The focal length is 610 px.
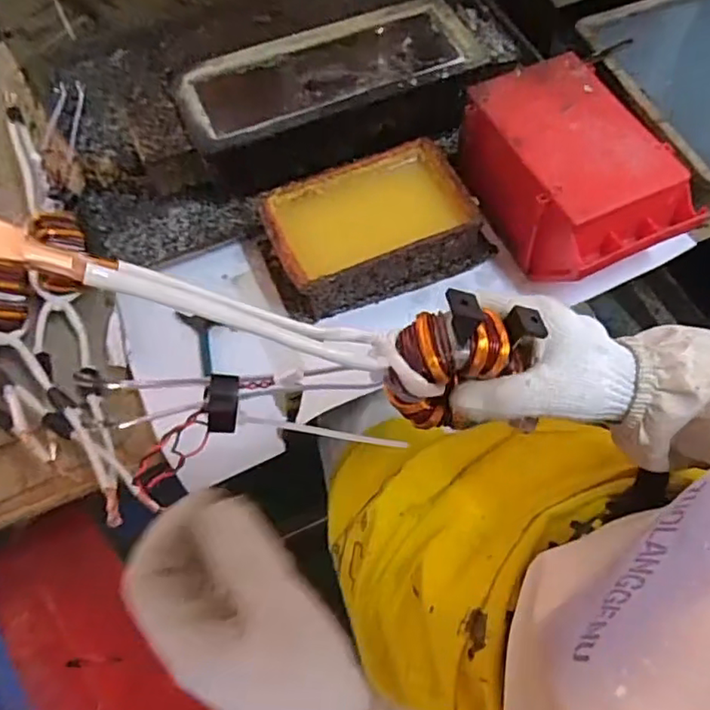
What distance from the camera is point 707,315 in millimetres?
1321

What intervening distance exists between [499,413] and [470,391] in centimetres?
2.1

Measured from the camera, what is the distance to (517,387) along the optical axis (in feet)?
1.103

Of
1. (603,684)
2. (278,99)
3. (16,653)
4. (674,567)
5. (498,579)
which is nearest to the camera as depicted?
(603,684)

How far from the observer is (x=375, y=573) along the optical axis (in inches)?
20.08

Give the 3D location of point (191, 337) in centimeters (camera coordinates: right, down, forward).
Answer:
(-16.2, -1.5, 65.5)

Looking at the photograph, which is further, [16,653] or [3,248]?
[16,653]

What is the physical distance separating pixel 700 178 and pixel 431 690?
1.859 ft

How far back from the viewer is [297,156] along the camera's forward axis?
27.69 inches

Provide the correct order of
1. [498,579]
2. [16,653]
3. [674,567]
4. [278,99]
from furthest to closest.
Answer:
1. [278,99]
2. [16,653]
3. [498,579]
4. [674,567]

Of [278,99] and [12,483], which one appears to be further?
[278,99]

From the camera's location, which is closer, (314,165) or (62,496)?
(62,496)

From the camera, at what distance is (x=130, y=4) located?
3.196ft

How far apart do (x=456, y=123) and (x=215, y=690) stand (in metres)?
0.662

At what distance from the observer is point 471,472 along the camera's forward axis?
53.0 centimetres

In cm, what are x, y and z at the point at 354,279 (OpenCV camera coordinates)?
(0.5, -7.2, 60.3)

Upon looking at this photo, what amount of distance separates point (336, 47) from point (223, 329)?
355 millimetres

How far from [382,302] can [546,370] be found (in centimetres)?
32.6

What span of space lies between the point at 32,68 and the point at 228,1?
0.280 meters

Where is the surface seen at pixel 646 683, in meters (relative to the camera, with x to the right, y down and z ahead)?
(0.109, 0.122, 0.206)

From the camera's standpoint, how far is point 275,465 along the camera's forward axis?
24.40 inches

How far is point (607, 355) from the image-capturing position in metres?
0.349

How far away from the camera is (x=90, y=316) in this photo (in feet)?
2.258
